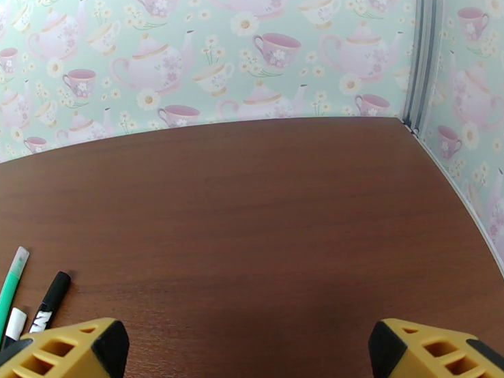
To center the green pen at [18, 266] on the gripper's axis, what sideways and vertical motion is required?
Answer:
Left by 255 millimetres, down by 83 millimetres.
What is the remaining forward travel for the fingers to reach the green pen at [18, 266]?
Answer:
96 millimetres.
